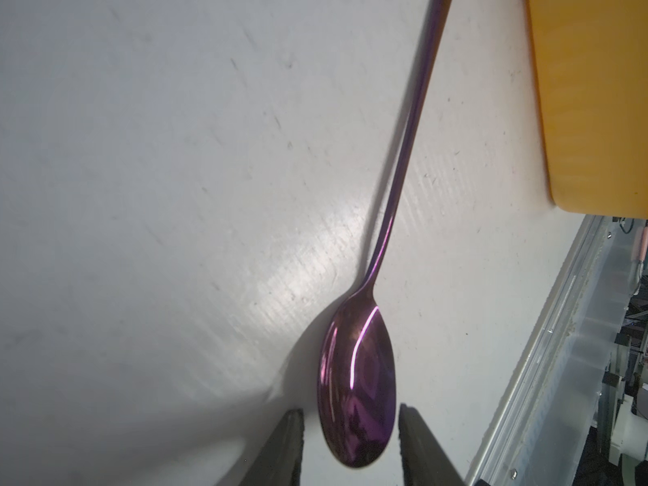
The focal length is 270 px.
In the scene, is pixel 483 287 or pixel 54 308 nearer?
pixel 54 308

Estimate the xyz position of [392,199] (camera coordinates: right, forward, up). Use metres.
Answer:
(0.027, 0.106, 0.015)

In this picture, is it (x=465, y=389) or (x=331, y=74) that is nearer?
(x=331, y=74)

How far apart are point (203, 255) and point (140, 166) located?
2.3cm

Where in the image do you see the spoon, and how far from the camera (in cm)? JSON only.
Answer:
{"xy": [358, 370], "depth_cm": 9.0}

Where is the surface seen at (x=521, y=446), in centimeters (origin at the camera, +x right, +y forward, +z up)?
(22.0, 27.8, -21.3)

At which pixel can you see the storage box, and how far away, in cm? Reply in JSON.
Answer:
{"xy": [598, 105], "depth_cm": 16.0}

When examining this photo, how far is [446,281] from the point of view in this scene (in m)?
0.144

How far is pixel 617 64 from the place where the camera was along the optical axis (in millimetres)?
145

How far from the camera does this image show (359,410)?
86 mm

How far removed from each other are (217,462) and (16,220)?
0.076 metres

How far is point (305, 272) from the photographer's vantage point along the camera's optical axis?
9.1cm

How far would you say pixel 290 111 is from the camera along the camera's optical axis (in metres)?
0.083

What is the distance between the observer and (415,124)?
10.8 centimetres

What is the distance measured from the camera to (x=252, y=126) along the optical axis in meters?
0.077

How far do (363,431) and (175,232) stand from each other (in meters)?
0.079

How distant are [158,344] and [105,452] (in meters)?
0.025

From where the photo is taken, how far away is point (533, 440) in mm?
304

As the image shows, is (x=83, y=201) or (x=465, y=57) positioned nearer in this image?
(x=83, y=201)
